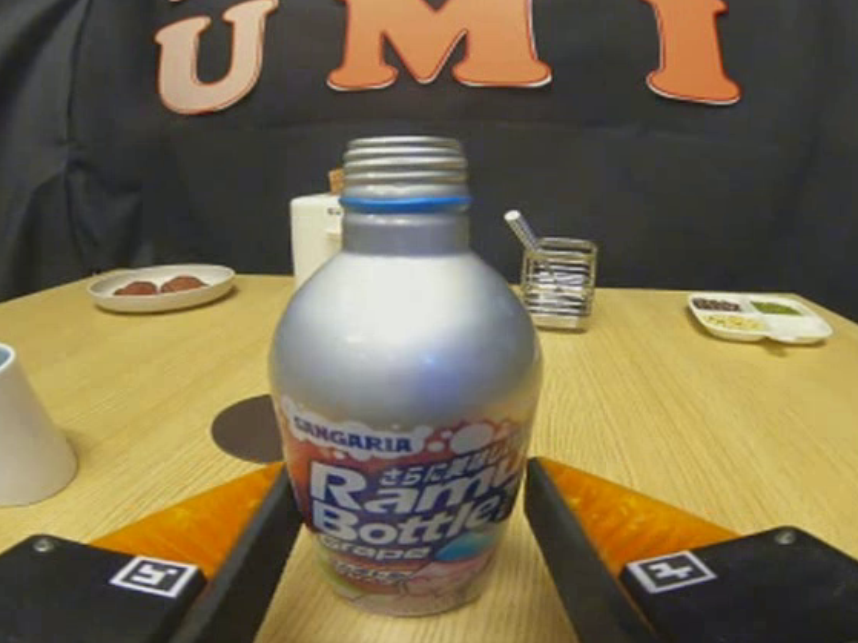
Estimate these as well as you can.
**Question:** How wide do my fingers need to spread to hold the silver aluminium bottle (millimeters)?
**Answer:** 62 millimetres

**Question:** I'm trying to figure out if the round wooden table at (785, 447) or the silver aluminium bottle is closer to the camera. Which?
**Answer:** the silver aluminium bottle

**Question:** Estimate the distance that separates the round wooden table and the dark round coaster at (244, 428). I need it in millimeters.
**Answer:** 329 millimetres

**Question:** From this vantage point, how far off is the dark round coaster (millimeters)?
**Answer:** 276 millimetres

